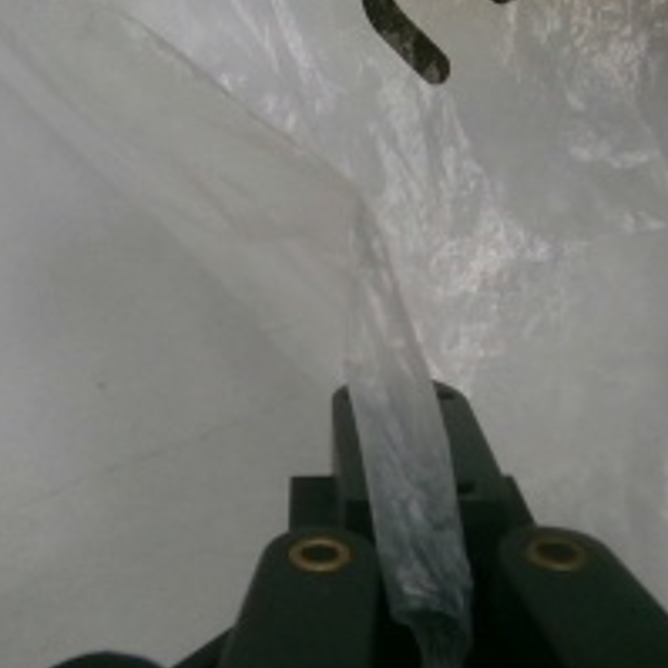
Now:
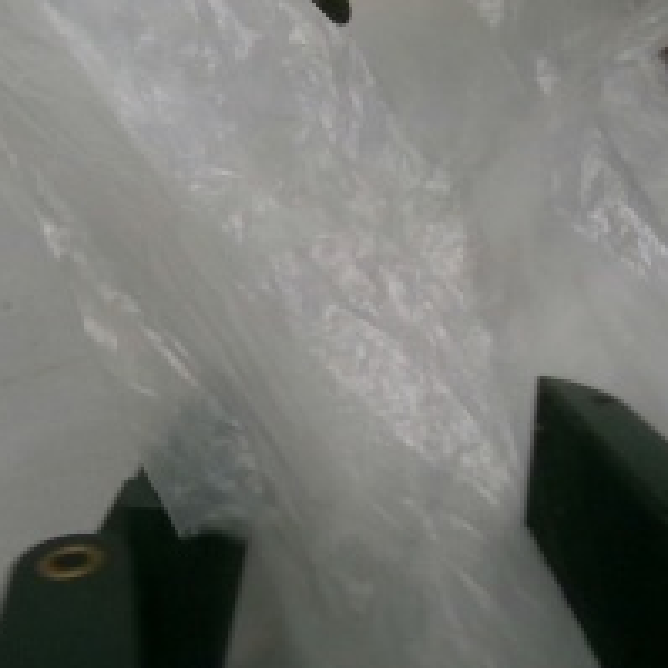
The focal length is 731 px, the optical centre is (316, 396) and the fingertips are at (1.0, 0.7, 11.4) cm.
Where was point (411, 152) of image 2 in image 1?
[509, 223]
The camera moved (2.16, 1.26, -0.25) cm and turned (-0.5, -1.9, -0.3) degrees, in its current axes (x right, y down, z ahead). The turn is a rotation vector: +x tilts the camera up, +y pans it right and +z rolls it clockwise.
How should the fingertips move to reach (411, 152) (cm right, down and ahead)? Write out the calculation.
Match in image 1: (509, 223)
Lens distortion: small
Corrected for the turn = (509, 223) rotated by (0.5, 1.9, 0.3) degrees = (537, 216)
Shift in x = 537 - 411 = 126 px
Pixels from centre = 537 - 316 = 221 px
Depth = (focal length * move right - pixels from centre * move ahead) / shift = (731 * 2.16 - 221 * (-0.25)) / 126 = (1578.96 - (-55.25)) / 126 = 1634.21 / 126 = 13.0 cm
Right of the camera = (x - centre x) * depth / focal length = (411 - 316) * 13.0 / 731 = 1.7 cm
Down from the camera = (y - centre y) * depth / focal length = (152 - 396) * 13.0 / 731 = -4.3 cm
From the fingertips = (right, down, depth) - fingertips = (1.7, -4.3, 13.0) - (1.0, 0.7, 11.4) = (0.7, -5.0, 1.6) cm
Would the fingertips close on that exact spot? no
